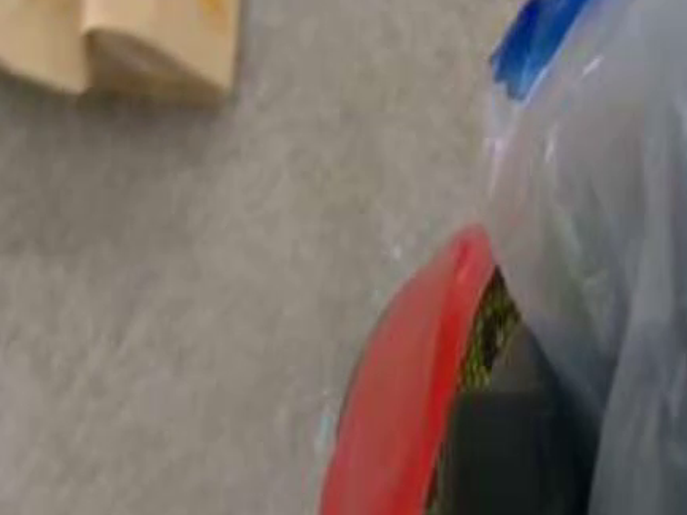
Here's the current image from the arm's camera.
### I'd like the distance from the camera to pixel <216, 293>. Round it.
about 41 cm

### Depth to pixel <379, 108>, please. Round it.
about 44 cm

### How far off is pixel <184, 295> from whoever took this picture? Round it.
about 41 cm

### How far does the camera sit from pixel <264, 189>? Round it.
about 42 cm

### Estimate how far from the lens pixel <438, 121> is. Round it.
about 44 cm

